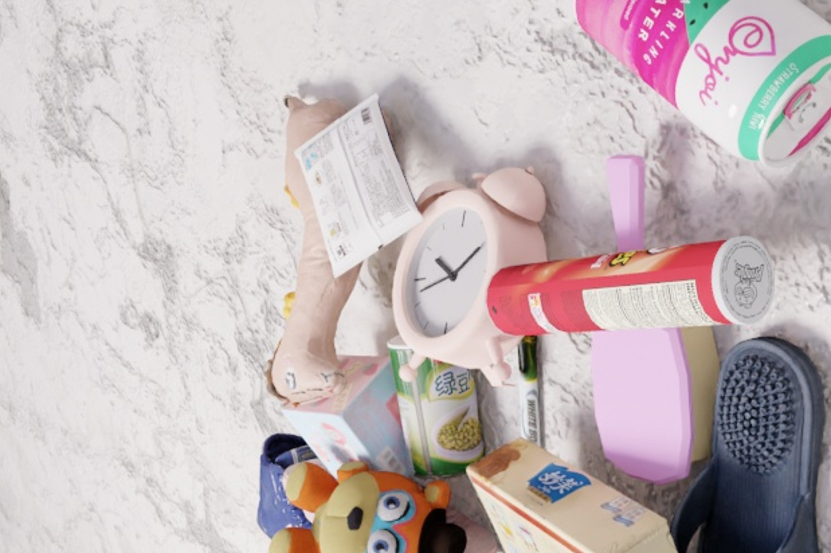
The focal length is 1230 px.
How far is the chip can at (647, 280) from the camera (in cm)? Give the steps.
Edges: (488, 312), (774, 277)
Physical size parallel to the image plane ≈ 18.7 cm
Size in pixels = √((774 − 488)² + (312 − 277)²) = 288 px
Depth = focal length × physical size / size in pixels = 1230 × 18.7 / 288 = 79.9 cm
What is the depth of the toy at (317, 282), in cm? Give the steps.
Edges: (326, 99), (307, 402)
Physical size parallel to the image plane ≈ 26.4 cm
Size in pixels = √((326 − 307)² + (402 − 99)²) = 304 px
Depth = focal length × physical size / size in pixels = 1230 × 26.4 / 304 = 106.8 cm
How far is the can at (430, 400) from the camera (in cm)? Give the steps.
Edges: (399, 338), (425, 478)
Physical size parallel to the image plane ≈ 12.0 cm
Size in pixels = √((425 − 399)² + (478 − 338)²) = 142 px
Depth = focal length × physical size / size in pixels = 1230 × 12.0 / 142 = 103.9 cm
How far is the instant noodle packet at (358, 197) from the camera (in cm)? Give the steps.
Edges: (374, 95), (338, 277)
Physical size parallel to the image plane ≈ 14.8 cm
Size in pixels = √((374 − 338)² + (277 − 95)²) = 186 px
Depth = focal length × physical size / size in pixels = 1230 × 14.8 / 186 = 97.9 cm
